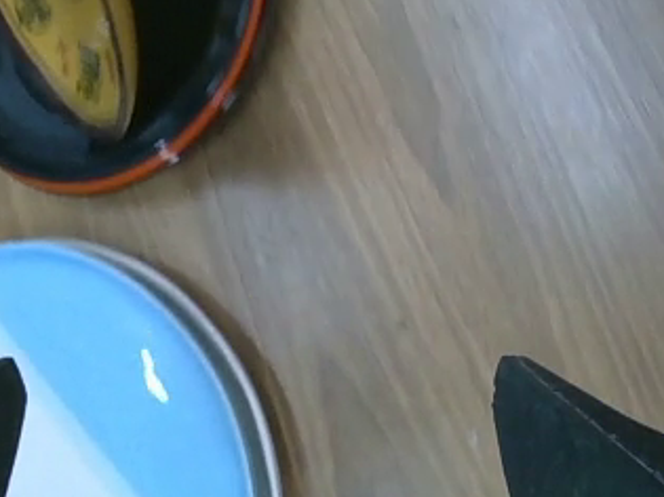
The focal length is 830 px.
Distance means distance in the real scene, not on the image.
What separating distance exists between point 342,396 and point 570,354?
80 mm

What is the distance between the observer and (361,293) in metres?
0.300

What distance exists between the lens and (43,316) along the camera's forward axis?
0.323m

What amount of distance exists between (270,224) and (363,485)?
0.334ft

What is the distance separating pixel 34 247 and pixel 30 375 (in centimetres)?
5.2

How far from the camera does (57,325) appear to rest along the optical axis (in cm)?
32.1

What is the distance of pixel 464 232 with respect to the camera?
0.949ft

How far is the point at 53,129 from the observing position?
12.73 inches

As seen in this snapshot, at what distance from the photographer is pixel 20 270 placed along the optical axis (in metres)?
0.327

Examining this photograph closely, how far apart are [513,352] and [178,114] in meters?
0.144

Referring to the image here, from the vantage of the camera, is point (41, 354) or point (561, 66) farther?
point (41, 354)

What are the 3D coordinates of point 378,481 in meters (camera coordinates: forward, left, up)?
(0.293, -0.016, -0.083)

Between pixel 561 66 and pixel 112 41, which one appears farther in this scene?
pixel 561 66

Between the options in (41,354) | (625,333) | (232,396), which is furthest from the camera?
(41,354)

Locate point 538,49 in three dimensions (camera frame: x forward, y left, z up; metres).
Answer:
(0.285, -0.070, 0.067)

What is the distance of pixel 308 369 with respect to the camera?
0.304 m

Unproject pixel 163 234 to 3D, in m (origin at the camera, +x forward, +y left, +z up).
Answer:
(0.329, 0.068, 0.005)

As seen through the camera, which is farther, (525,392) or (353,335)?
(353,335)

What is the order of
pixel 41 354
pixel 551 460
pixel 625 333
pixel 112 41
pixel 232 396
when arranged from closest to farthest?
1. pixel 551 460
2. pixel 112 41
3. pixel 625 333
4. pixel 232 396
5. pixel 41 354

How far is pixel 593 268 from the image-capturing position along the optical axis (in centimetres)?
27.4

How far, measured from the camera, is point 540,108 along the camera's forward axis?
0.931 ft

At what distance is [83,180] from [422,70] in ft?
0.436
